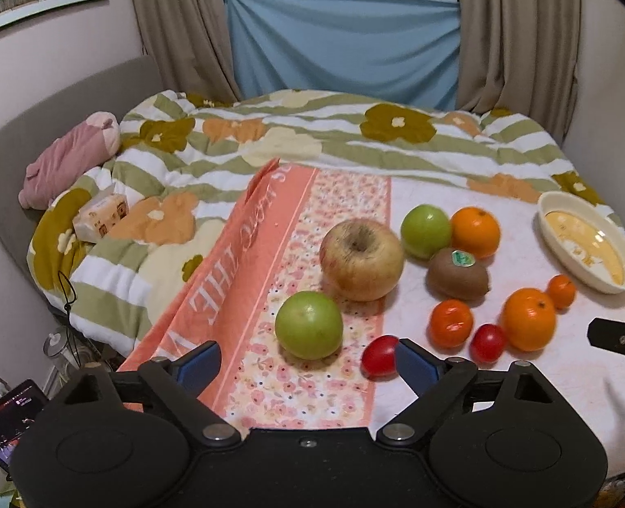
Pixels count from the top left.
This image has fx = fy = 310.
distant one of the point at (419, 360), the point at (530, 377)	point at (419, 360)
greater camera distance (the point at (145, 105), the point at (554, 259))	point at (145, 105)
the point at (97, 204) depth from viewpoint (centimetres)	60
the point at (366, 154) observed depth (centimetres)	84
range the point at (189, 200) to the point at (554, 259) (centimetres)	80
the point at (189, 200) distance from lens (centimetres)	76
real distance the point at (145, 105) to the point at (419, 360) (centimetres)	134
real distance the point at (366, 154) to the point at (97, 204) (centimetres)	73
